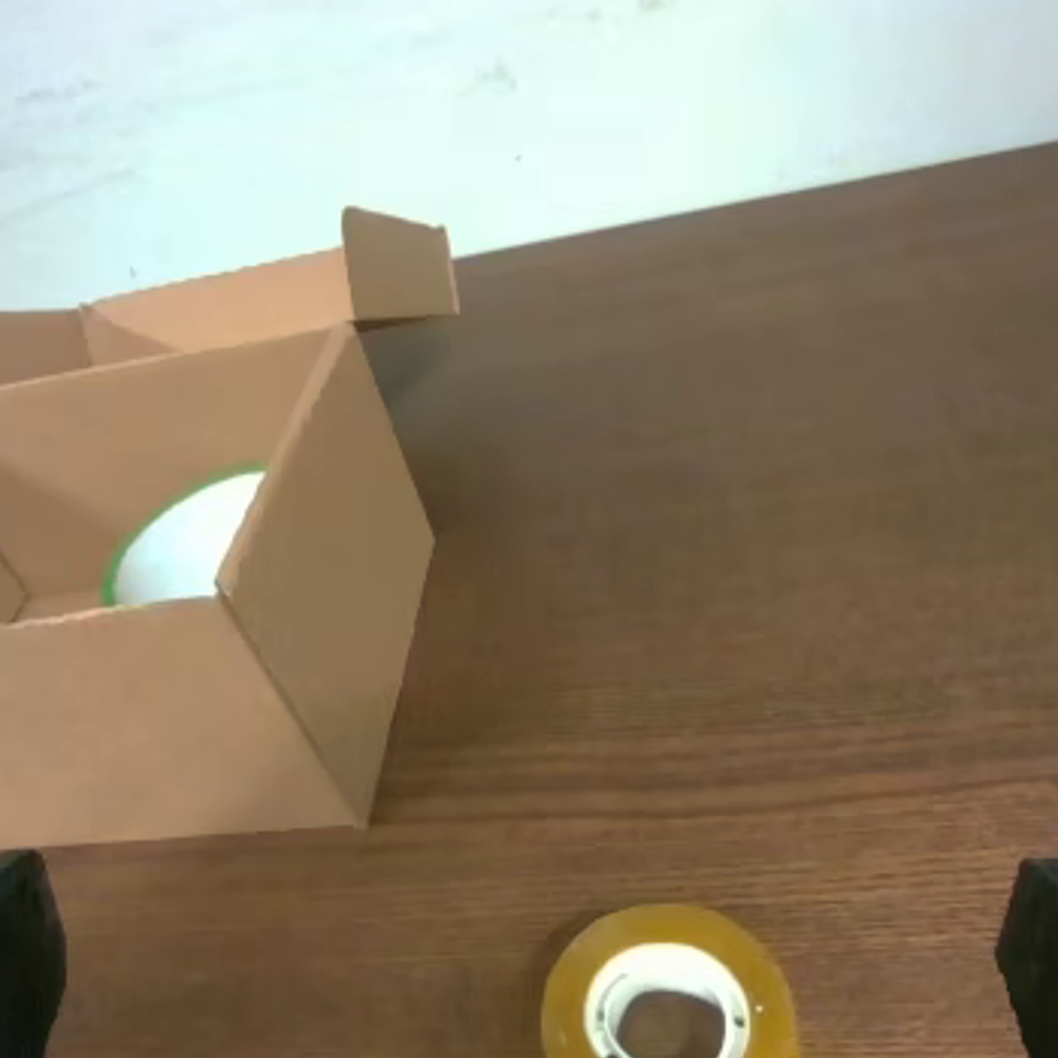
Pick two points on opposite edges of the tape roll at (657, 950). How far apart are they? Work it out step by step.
Actual size ≈ 5.5 cm
Edge pixels: (545, 996), (790, 996)
Size in the image = 790 − 545 = 245 px
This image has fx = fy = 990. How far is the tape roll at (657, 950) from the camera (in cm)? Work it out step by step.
Distance from the camera = focal length × actual size ÷ size in the image = 990 × 5.5 ÷ 245 = 22.2 cm
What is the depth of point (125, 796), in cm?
29.1
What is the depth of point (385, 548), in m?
0.34
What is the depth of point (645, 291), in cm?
52.0
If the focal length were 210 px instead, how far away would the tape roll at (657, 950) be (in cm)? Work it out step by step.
Distance from the camera = focal length × actual size ÷ size in the image = 210 × 5.5 ÷ 245 = 4.7 cm
